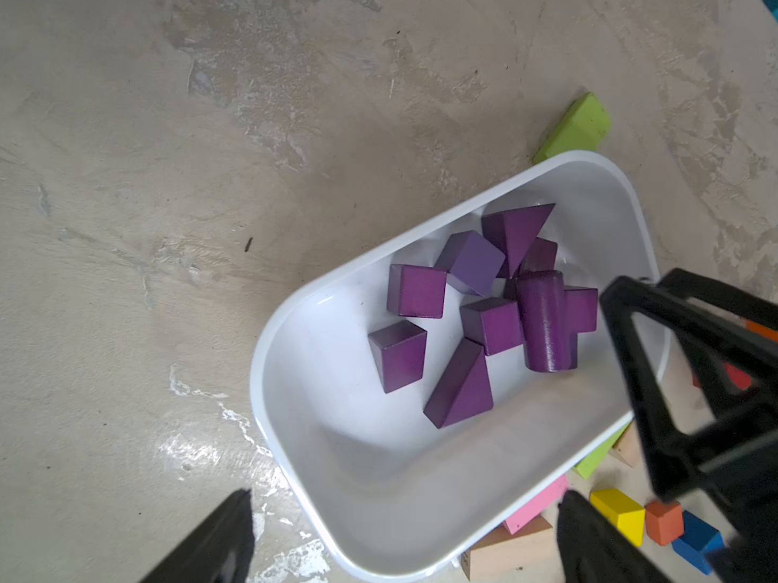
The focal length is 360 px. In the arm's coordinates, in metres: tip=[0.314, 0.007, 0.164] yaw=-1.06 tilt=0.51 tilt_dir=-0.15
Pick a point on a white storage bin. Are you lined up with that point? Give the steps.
White storage bin: at (383, 491)
Where the gripper would land: (334, 371)
Gap right in the picture ≈ 0.030 m
Gap up in the picture ≈ -0.079 m
Picture right, in the arm's axes = (cos(yaw), sin(yaw)) = (cos(-1.06), sin(-1.06)) = (0.489, -0.872)
Picture up, in the arm's axes = (-sin(yaw), cos(yaw)) = (0.872, 0.489)
Move = gap right × picture right + gap up × picture up = 0.030 × (0.489, -0.872) + (-0.079) × (0.872, 0.489) = (-0.054, -0.065) m
New position = tip + move = (0.314, 0.007) + (-0.054, -0.065) = (0.260, -0.058) m
Distance to move = √((-0.054)² + (-0.065)²) = 0.085 m
Lined up (within 0.02 m)? 0.085 ≥ 0.02, so no
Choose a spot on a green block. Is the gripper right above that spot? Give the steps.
Green block: at (574, 128)
Where the gripper would land: (334, 371)
Gap right in the picture ≈ 0.170 m
Gap up in the picture ≈ 0.154 m
Picture right, in the arm's axes = (cos(yaw), sin(yaw)) = (cos(-1.06), sin(-1.06)) = (0.489, -0.872)
Picture up, in the arm's axes = (-sin(yaw), cos(yaw)) = (0.872, 0.489)
Move = gap right × picture right + gap up × picture up = 0.170 × (0.489, -0.872) + 0.154 × (0.872, 0.489) = (0.217, -0.073) m
New position = tip + move = (0.314, 0.007) + (0.217, -0.073) = (0.531, -0.066) m
Distance to move = √(0.217² + (-0.073)²) = 0.229 m
Lined up (within 0.02 m)? 0.229 ≥ 0.02, so no
